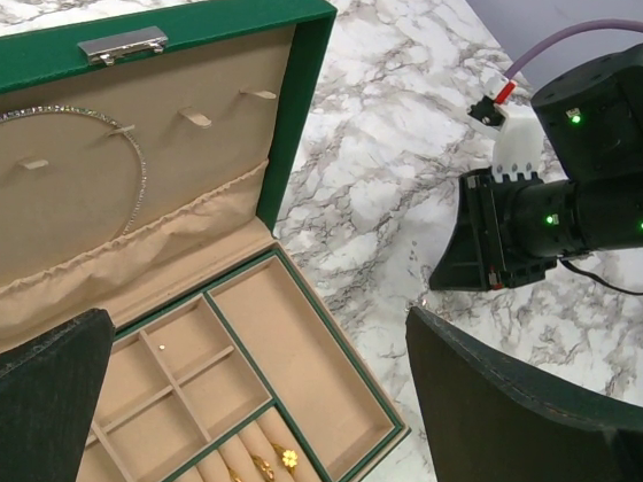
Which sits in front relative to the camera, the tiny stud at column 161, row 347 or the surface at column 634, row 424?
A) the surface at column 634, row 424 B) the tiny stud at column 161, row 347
A)
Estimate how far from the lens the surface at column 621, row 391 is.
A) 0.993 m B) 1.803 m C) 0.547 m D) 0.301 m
C)
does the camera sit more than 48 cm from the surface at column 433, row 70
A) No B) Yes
B)
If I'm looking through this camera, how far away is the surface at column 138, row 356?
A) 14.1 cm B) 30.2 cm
B)
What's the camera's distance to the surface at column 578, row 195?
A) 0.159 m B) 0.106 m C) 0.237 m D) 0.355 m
D)
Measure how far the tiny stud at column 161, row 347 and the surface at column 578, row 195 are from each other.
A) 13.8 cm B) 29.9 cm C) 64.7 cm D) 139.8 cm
B)
